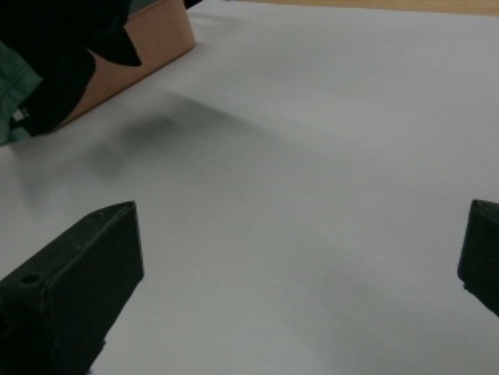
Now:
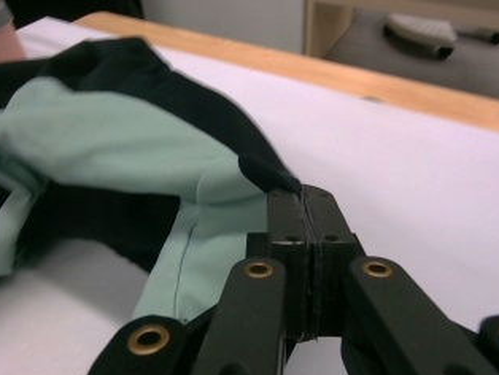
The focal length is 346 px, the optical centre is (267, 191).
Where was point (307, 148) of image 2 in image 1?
[468, 77]
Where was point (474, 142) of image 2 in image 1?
out of view
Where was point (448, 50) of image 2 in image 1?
out of view
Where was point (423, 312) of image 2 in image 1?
on the gripper
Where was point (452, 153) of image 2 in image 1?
out of view
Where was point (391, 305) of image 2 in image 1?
on the gripper
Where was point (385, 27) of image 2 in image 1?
out of view
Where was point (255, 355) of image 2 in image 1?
on the gripper
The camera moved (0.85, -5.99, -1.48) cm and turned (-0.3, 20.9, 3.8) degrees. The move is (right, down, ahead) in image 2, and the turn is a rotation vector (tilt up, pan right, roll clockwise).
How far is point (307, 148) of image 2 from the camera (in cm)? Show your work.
Match in image 1: (468, 77)
Lens distortion: small
Corrected for the turn = (468, 77) rotated by (0.3, -20.9, -3.8) degrees = (317, 81)
Parallax in y = 81 − 148 = -67 px
Pixels from centre = 81 − 191 = -110 px
Depth = (focal length × move down − pixels from centre × move ahead) ÷ parallax = (346 × (-5.99) − (-110) × (-1.48)) ÷ (-67) = (-2072.54 − 162.8) ÷ (-67) = -2235.34 ÷ (-67) = 33.4 cm
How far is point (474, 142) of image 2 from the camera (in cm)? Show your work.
Match in image 1: out of view, so can't triangulate
Estimated depth ≈ 33.0 cm
